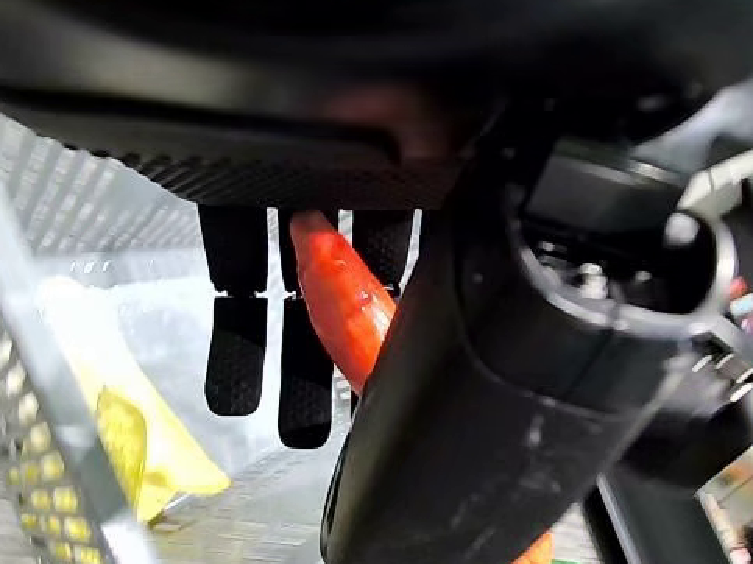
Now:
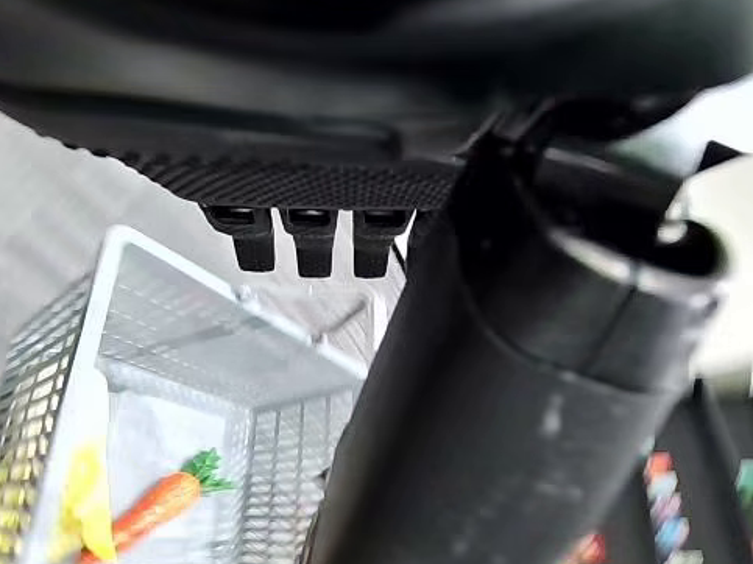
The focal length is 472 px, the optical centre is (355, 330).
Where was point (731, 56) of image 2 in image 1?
on the gripper
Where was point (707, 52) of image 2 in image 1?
on the gripper
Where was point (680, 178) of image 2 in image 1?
on the gripper
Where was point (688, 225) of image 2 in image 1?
on the gripper
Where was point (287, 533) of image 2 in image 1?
hidden
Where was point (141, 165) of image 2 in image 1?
on the gripper
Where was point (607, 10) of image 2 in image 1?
on the gripper
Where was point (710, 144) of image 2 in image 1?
on the gripper
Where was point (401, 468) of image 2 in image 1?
on the gripper
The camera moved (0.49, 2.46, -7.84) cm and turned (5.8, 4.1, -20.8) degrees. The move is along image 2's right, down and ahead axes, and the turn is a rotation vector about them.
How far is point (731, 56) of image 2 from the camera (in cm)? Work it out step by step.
Same point in image 1: it moves with the camera, so can't triangulate
Estimated depth ≈ 4.2 cm
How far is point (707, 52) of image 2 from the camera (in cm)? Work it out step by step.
Same point in image 1: it moves with the camera, so can't triangulate
Estimated depth ≈ 4.1 cm
